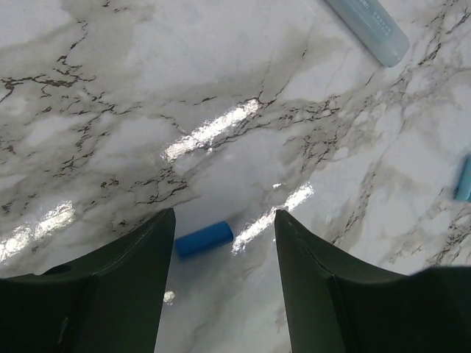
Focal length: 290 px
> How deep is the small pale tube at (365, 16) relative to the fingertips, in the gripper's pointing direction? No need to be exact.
12 centimetres
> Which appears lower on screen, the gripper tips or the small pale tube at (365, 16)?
the gripper tips
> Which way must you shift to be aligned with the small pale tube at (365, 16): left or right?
right
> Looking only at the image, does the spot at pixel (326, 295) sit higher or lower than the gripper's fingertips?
lower
